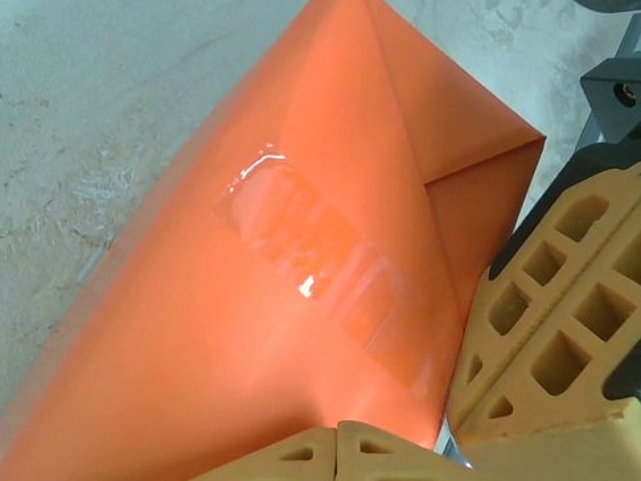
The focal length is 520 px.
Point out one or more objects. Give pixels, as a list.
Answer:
- clear tape strip [316, 268]

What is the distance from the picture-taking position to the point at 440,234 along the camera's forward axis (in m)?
0.115

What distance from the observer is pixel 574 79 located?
410 millimetres

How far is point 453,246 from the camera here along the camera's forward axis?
0.117 meters

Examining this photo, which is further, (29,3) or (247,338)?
(29,3)

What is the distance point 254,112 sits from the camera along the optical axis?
97mm

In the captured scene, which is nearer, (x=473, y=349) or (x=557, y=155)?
(x=473, y=349)

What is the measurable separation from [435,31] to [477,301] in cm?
28.0

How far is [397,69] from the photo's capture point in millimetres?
115

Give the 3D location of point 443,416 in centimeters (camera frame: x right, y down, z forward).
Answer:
(2.6, 3.8, 10.9)

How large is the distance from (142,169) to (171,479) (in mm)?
183

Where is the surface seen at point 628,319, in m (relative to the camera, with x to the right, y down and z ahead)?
(0.049, 0.013, 0.080)

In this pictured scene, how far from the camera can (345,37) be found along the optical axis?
4.22 inches

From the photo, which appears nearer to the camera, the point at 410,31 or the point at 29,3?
the point at 410,31

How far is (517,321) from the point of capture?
0.101 m

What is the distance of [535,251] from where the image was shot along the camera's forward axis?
0.108m

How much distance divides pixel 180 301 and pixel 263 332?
0.050ft
